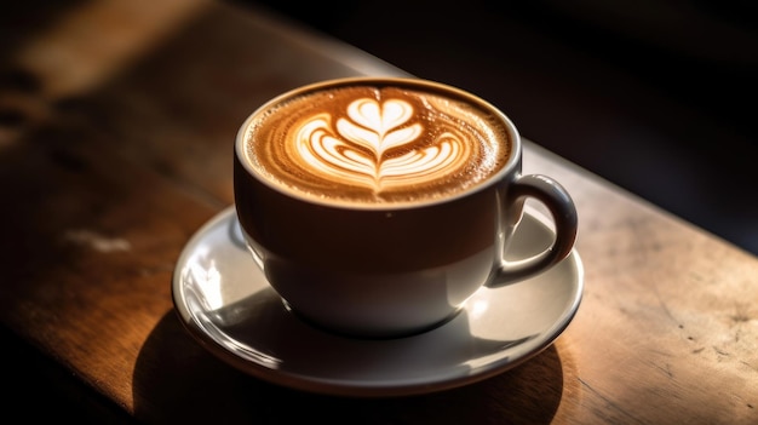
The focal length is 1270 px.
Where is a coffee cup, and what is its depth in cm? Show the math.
Location: (386, 201)
Endpoints: (234, 184), (575, 223)
Span in the image = sqrt((575 - 234)^2 + (223 - 184)^2) = 343 px
True span: about 12.2 cm
Distance = focal length * true span / span in the image = 1270 * 12.2 / 343 = 45.2 cm
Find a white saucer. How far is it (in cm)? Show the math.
Location: (361, 362)
Endpoints: (179, 315), (561, 329)
Span in the image = sqrt((561 - 179)^2 + (329 - 315)^2) = 382 px
True span: about 13.8 cm
Distance = focal length * true span / span in the image = 1270 * 13.8 / 382 = 45.9 cm
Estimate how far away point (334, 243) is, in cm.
43.1
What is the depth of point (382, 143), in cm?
48.0
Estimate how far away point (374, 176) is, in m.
0.46
